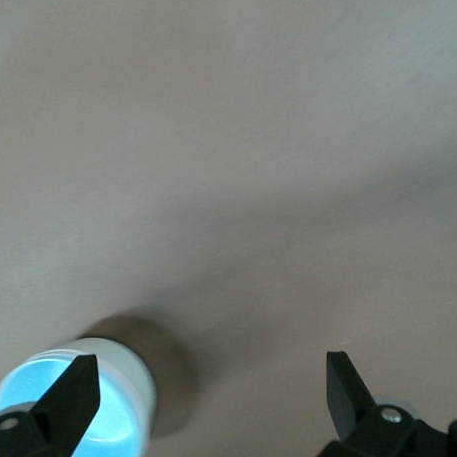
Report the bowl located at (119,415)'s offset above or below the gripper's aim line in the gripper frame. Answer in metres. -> 0.096 metres down
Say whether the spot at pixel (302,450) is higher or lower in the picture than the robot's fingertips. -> lower
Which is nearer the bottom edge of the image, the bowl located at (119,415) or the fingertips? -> the bowl located at (119,415)
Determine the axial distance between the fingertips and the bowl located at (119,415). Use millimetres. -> 105 millimetres
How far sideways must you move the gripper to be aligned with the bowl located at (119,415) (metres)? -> 0.075 metres to the left
